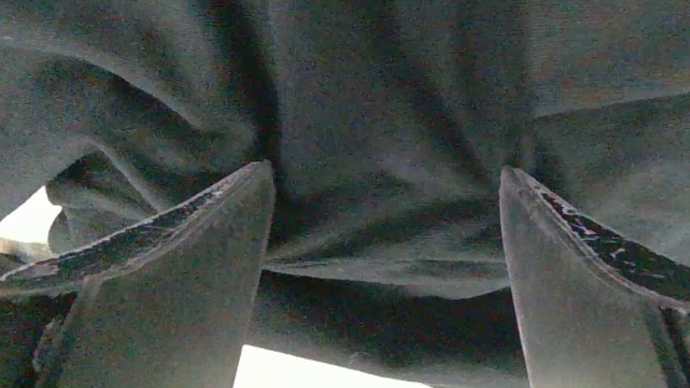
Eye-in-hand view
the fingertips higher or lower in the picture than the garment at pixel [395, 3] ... lower
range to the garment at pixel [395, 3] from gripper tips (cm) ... 5
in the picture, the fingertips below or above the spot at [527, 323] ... above
